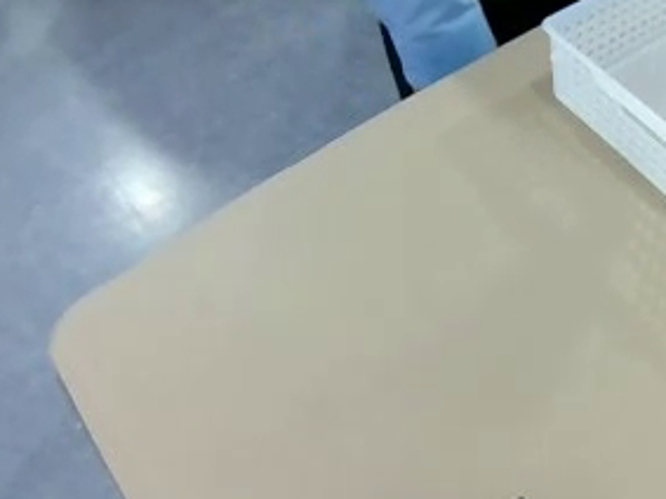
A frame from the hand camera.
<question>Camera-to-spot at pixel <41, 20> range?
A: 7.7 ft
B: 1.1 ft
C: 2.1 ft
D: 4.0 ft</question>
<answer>A: 7.7 ft</answer>
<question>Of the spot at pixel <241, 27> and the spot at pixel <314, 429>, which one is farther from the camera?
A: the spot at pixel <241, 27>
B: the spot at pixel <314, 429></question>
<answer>A: the spot at pixel <241, 27></answer>
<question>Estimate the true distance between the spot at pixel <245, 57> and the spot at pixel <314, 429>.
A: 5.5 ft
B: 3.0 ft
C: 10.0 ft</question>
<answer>A: 5.5 ft</answer>
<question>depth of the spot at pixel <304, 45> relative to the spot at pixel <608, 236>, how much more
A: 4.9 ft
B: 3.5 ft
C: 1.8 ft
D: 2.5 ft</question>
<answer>A: 4.9 ft</answer>
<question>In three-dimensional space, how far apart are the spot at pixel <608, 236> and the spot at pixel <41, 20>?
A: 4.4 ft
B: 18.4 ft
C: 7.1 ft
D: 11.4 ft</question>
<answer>C: 7.1 ft</answer>
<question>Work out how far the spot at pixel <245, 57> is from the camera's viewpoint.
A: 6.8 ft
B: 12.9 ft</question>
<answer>A: 6.8 ft</answer>
